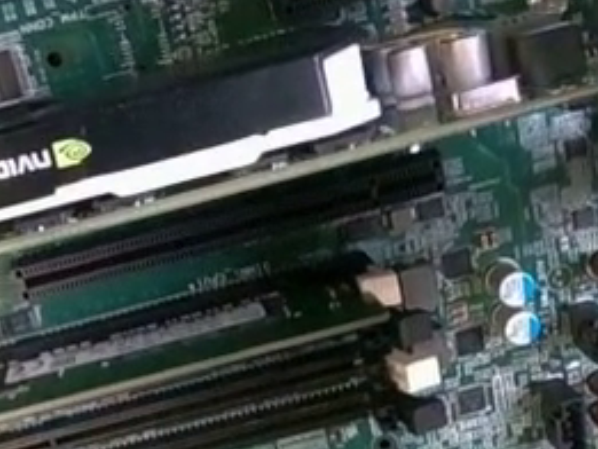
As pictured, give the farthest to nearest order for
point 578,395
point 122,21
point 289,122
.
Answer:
point 578,395 → point 122,21 → point 289,122

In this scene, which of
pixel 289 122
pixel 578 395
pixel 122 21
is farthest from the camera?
pixel 578 395

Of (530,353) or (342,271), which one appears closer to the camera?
(342,271)

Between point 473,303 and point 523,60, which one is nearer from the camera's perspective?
point 523,60

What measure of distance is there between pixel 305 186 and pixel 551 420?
0.081 m

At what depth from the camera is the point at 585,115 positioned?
0.204 meters

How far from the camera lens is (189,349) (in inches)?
6.78

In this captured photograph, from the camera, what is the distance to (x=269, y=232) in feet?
0.612

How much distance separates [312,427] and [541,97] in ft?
0.342

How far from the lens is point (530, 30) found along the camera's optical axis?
132 millimetres

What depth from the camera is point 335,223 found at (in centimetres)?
19.8

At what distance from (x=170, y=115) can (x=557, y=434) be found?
5.28 inches

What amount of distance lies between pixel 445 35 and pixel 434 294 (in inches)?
2.97

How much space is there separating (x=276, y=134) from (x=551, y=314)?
11.6 cm

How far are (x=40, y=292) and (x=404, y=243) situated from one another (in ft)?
0.260

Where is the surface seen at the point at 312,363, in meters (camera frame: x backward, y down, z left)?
(-0.199, 0.031, -0.003)

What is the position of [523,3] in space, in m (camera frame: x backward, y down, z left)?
(-0.195, -0.044, -0.044)

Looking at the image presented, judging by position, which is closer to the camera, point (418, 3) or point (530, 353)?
point (418, 3)

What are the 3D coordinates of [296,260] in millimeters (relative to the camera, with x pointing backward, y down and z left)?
(-199, 8, 1)

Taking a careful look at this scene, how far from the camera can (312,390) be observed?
0.673 feet

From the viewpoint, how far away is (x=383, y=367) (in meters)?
0.198

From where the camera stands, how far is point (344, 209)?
0.614ft

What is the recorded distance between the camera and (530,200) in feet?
0.676
